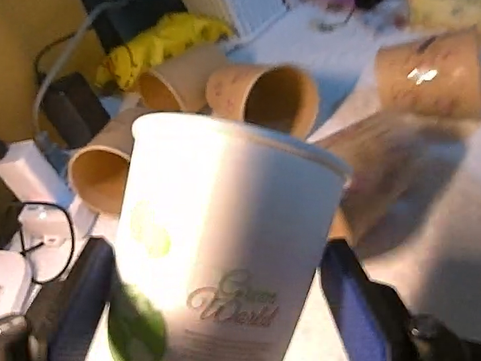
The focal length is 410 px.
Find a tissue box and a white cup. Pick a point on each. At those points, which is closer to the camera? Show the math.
Tissue box: at (435, 8), depth: about 35.1 cm
White cup: at (229, 208), depth: about 9.2 cm
Compare the depths: 9.2 < 35.1
Answer: white cup
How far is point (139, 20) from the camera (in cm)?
54.5
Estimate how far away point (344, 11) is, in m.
0.461
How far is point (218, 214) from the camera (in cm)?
9.2
